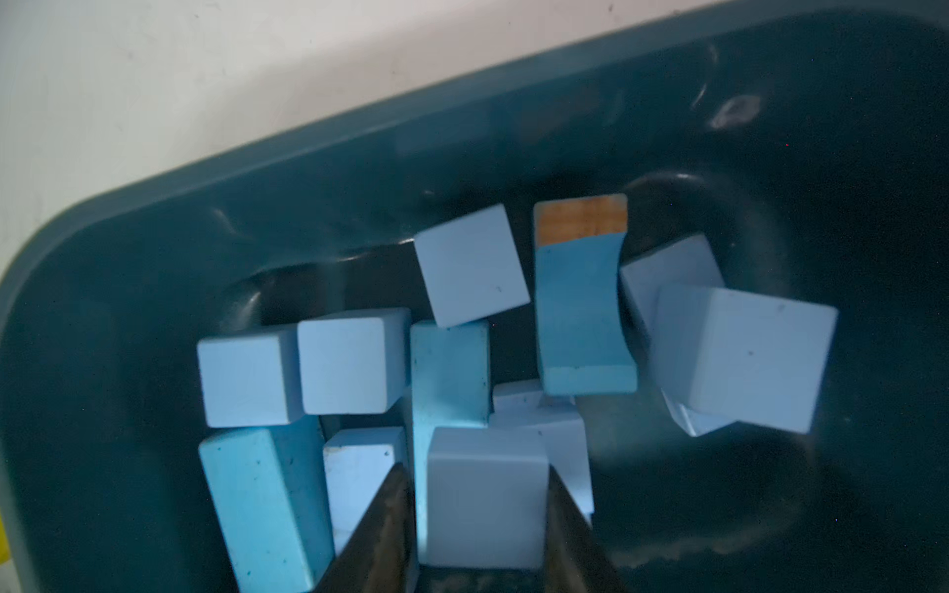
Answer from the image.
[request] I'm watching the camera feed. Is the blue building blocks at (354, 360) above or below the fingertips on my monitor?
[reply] Above
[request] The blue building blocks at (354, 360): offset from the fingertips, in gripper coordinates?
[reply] 41 millimeters to the left, then 21 millimeters up, then 26 millimeters forward
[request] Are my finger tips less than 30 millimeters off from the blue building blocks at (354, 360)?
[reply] Nope
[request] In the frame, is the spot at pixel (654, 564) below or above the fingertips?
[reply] Below
